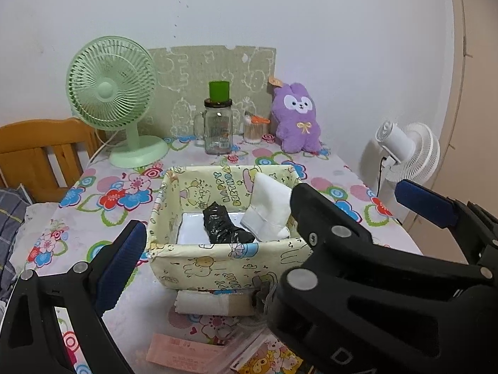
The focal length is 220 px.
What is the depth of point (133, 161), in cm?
51.6
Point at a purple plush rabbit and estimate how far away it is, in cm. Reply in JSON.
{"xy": [296, 124], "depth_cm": 56.8}
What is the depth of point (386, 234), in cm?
30.6
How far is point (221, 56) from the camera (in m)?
0.585
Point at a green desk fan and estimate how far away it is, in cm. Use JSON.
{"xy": [113, 99], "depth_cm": 38.8}
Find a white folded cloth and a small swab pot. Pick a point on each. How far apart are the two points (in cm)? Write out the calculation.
White folded cloth: at (268, 210), depth ~ 29.5 cm
Small swab pot: at (254, 129), depth ~ 61.3 cm
Difference across the image ~ 16.2 cm
Depth difference = 61.3 - 29.5 = 31.8 cm
Straight-line distance = sqrt(difference across the image**2 + depth difference**2) = sqrt(16.2**2 + 31.8**2) = 35.7 cm
